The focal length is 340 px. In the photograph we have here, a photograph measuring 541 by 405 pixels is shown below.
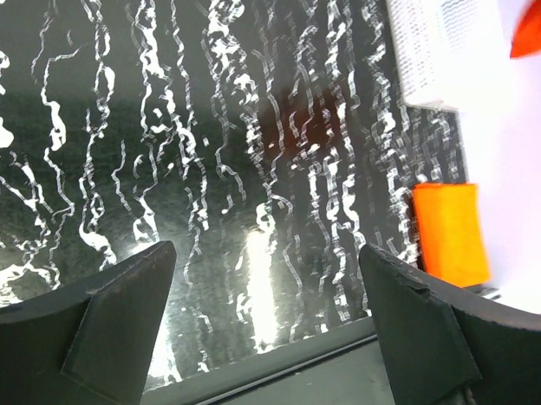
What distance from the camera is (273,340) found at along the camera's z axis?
1.527ft

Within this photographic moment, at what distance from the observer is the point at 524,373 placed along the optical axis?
0.184 ft

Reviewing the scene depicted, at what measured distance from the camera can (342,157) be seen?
0.579 meters

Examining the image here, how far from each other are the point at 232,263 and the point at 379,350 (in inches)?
12.36

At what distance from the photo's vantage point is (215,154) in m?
0.454

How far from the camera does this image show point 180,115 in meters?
0.435

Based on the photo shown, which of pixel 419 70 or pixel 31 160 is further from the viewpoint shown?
pixel 419 70

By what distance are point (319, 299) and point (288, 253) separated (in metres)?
0.091

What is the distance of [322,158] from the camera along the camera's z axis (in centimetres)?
55.5

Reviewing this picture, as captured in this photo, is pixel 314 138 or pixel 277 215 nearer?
pixel 277 215

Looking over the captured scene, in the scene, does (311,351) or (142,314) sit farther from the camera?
(311,351)

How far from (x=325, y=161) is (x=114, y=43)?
0.340 meters

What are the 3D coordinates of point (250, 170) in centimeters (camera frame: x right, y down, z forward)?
(-2.8, -4.6, 48.0)

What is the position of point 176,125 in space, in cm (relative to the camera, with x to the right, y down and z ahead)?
(-12.0, -9.9, 43.0)

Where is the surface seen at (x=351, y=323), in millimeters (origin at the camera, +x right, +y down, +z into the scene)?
(132, 197, 546)

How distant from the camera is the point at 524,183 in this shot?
2.410ft

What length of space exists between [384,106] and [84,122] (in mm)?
524

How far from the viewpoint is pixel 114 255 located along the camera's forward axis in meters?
0.373

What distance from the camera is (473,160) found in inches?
32.06

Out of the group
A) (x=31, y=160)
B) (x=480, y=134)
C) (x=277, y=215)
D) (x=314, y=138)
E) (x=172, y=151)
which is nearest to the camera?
(x=31, y=160)

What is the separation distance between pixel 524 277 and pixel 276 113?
68.6 cm

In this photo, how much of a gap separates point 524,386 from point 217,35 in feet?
1.689

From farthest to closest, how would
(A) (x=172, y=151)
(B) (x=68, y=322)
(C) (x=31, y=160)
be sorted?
(A) (x=172, y=151)
(C) (x=31, y=160)
(B) (x=68, y=322)
